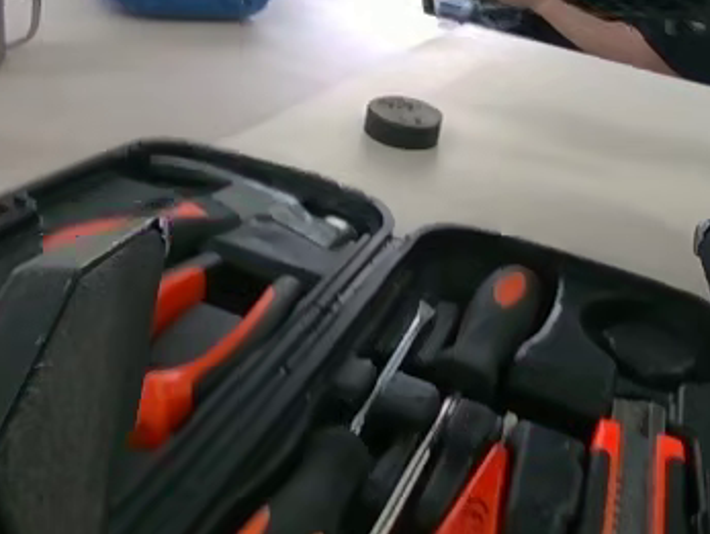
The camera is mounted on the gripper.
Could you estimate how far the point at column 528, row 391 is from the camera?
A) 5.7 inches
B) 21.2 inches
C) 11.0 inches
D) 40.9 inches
C) 11.0 inches
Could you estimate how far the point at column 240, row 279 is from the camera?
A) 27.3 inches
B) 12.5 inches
B) 12.5 inches
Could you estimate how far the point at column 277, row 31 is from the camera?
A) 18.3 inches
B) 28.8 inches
B) 28.8 inches
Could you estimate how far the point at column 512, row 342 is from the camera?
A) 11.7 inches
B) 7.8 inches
A) 11.7 inches
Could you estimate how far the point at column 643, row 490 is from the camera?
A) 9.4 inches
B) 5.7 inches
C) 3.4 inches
A) 9.4 inches
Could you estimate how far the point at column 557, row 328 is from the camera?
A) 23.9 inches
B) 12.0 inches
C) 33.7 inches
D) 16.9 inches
B) 12.0 inches
